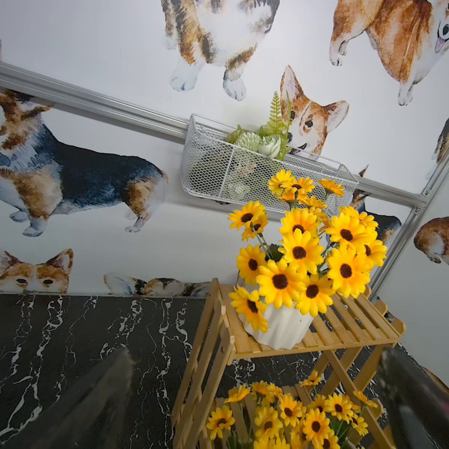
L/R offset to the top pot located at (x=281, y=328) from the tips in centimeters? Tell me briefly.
2.8 cm right or so.
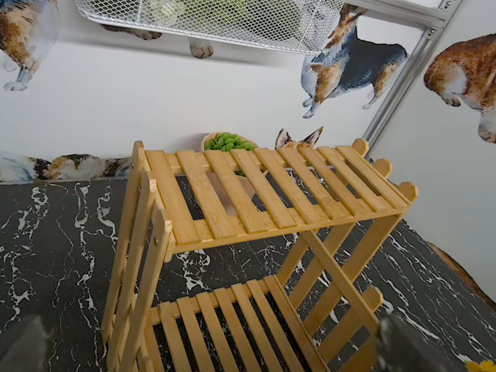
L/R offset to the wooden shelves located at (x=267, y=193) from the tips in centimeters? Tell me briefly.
5.0 cm right or so.
